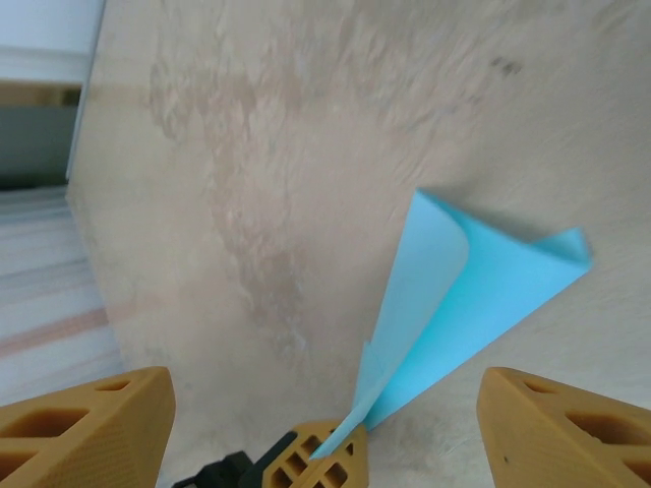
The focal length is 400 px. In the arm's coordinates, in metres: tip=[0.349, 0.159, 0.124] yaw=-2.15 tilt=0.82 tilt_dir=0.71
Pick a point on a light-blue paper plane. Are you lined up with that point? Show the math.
Light-blue paper plane: at (464, 282)
Where the gripper would land if lowered vertically: (517, 274)
Error right in the picture ≈ -0.024 m
Error up in the picture ≈ -0.009 m
Picture right, in the arm's axes = (cos(yaw), sin(yaw)) = (cos(-2.15), sin(-2.15)) = (-0.547, -0.837)
Picture up, in the arm's axes = (-sin(yaw), cos(yaw)) = (0.837, -0.547)
Move = error right × picture right + error up × picture up = -0.024 × (-0.547, -0.837) + (-0.009) × (0.837, -0.547) = (0.006, 0.025) m
New position = tip + move = (0.349, 0.159) + (0.006, 0.025) = (0.355, 0.184) m
Distance to move = √(0.006² + 0.025²) = 0.026 m
Lined up (within 0.02 m)? 0.026 ≥ 0.02, so no
